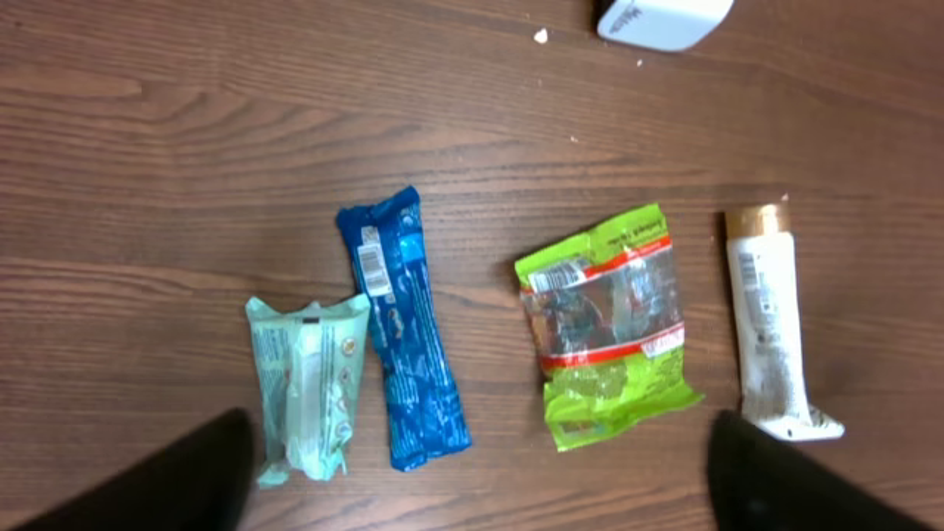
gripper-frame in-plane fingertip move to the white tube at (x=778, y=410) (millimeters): right by 254 / down by 210
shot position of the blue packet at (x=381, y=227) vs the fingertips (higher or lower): higher
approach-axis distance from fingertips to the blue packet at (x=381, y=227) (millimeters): 237
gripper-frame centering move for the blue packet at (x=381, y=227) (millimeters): left by 63 / down by 49
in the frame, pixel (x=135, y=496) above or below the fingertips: below
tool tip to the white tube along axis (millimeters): 233
